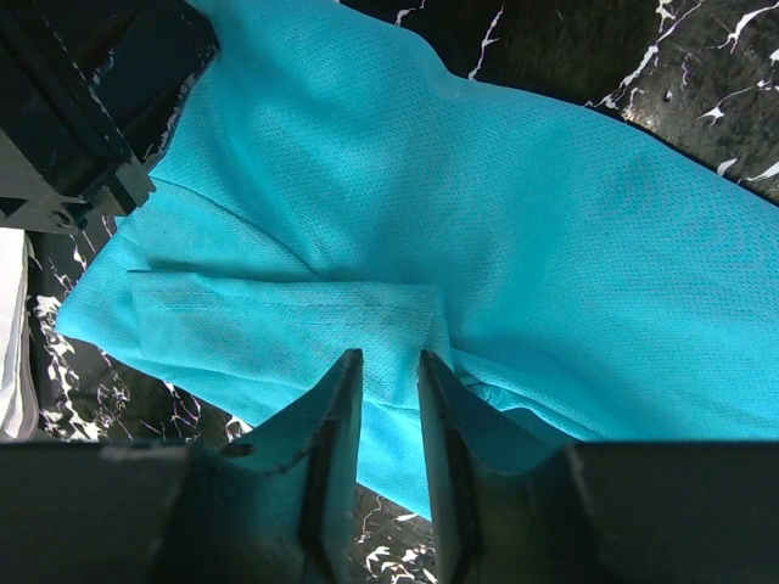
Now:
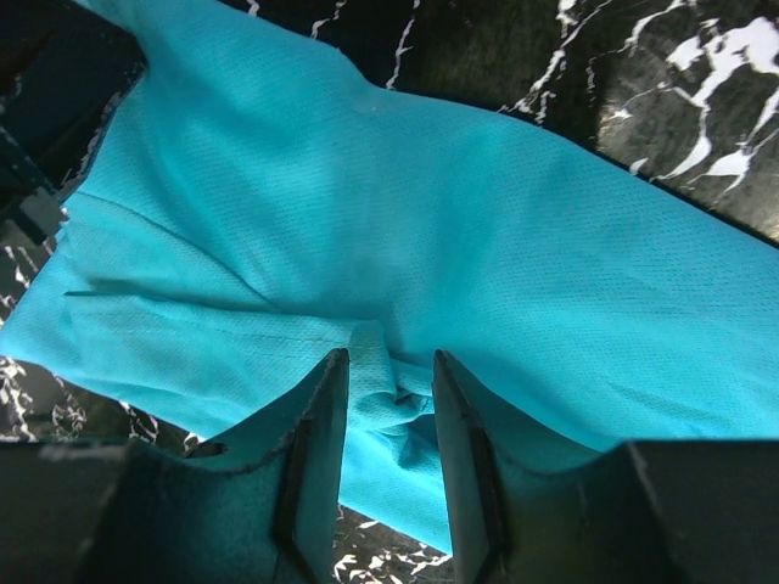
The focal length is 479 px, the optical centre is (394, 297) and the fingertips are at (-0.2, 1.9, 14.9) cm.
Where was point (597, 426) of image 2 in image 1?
[653, 427]
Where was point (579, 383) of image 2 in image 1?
[638, 385]
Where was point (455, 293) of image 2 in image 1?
[522, 286]
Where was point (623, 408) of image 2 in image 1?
[682, 411]
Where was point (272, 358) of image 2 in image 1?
[330, 327]
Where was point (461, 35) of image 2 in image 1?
[552, 28]
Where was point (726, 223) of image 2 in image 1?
out of view
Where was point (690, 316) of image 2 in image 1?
[766, 320]
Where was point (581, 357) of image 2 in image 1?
[642, 358]
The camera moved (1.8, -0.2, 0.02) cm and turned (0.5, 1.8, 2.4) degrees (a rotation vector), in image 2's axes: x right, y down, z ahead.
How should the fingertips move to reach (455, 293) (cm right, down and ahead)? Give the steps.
Match in image 1: (522, 286)
Lens distortion: small
Corrected for the turn = (522, 286) rotated by (-0.5, -1.8, -2.4) degrees = (506, 285)
Shift in x = 506 - 455 = 51 px
Pixels from centre = 506 - 394 = 112 px
Depth = (focal length * move right - pixels from centre * move ahead) / shift = (479 * 1.8 - 112 * 0.02) / 51 = (862.2 - 2.24) / 51 = 859.96 / 51 = 16.9 cm
Right of the camera = (x - centre x) * depth / focal length = (455 - 394) * 16.9 / 479 = 2.2 cm
Down from the camera = (y - centre y) * depth / focal length = (293 - 297) * 16.9 / 479 = -0.1 cm
Offset = (right, down, depth) - fingertips = (2.2, -0.1, 16.9) - (-0.2, 1.9, 14.9) = (2.4, -2.0, 2.0) cm
If I closed now, would that point be between the fingertips? no
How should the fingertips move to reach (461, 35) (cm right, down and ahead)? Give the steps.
Match in image 1: (552, 28)
Lens distortion: small
Corrected for the turn = (552, 28) rotated by (-0.5, -1.8, -2.4) degrees = (524, 30)
Shift in x = 524 - 461 = 63 px
Pixels from centre = 524 - 394 = 130 px
Depth = (focal length * move right - pixels from centre * move ahead) / shift = (479 * 1.8 - 130 * 0.02) / 63 = (862.2 - 2.6) / 63 = 859.6 / 63 = 13.6 cm
Right of the camera = (x - centre x) * depth / focal length = (461 - 394) * 13.6 / 479 = 1.9 cm
Down from the camera = (y - centre y) * depth / focal length = (35 - 297) * 13.6 / 479 = -7.4 cm
Offset = (right, down, depth) - fingertips = (1.9, -7.4, 13.6) - (-0.2, 1.9, 14.9) = (2.1, -9.3, -1.3) cm
If I closed now, would that point be between the fingertips? no
